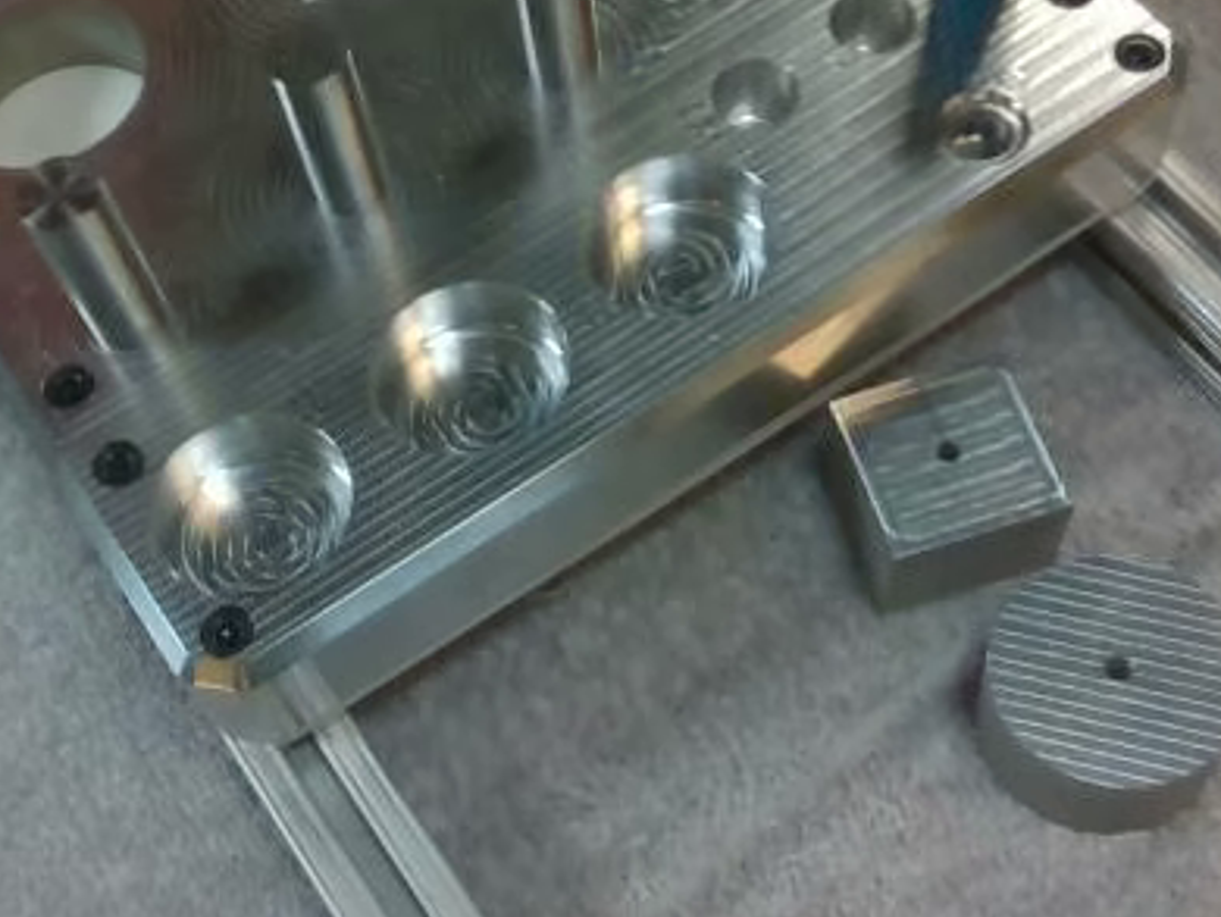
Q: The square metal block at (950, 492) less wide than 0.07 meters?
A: yes
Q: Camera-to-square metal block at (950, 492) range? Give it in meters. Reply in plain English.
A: Relative to the camera, the square metal block at (950, 492) sits at a depth of 0.393 meters.
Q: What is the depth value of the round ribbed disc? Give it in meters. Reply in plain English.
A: Relative to the camera, the round ribbed disc sits at a depth of 0.370 meters.
